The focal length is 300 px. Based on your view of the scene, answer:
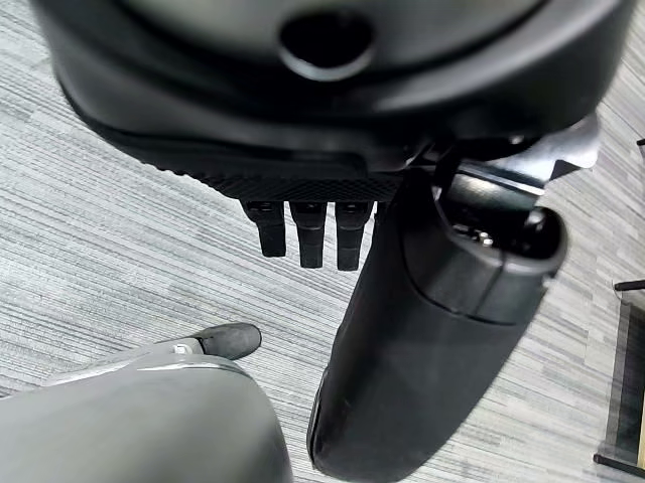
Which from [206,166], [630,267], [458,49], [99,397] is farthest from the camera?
[630,267]

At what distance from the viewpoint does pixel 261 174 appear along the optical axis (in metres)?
0.063

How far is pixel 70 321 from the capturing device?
18.94 inches

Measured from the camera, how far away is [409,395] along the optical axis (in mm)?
69

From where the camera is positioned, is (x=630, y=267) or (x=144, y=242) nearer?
(x=144, y=242)

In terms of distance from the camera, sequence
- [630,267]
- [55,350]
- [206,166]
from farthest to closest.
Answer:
[630,267]
[55,350]
[206,166]

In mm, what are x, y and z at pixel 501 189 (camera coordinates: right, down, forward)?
(31, -12, 58)

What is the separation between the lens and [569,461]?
835mm

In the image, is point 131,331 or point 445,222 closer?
point 445,222

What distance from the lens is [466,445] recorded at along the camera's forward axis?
0.713 metres

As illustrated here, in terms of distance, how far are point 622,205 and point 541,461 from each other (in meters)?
0.861

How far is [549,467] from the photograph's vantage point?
0.805 meters

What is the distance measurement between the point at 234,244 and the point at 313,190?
52.8 centimetres

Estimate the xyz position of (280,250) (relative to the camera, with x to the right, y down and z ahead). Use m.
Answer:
(-0.029, -0.002, 0.154)

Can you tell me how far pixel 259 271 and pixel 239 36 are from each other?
558 mm

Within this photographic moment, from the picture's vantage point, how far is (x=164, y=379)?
109mm

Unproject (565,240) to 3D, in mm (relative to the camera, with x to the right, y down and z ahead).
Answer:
(44, -2, 60)

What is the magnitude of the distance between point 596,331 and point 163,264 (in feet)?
3.837

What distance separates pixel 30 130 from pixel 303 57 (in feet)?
2.218

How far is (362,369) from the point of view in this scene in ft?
0.233

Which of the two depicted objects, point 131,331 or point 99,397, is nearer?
point 99,397

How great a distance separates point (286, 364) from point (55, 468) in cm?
50.8

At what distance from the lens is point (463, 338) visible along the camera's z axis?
59mm
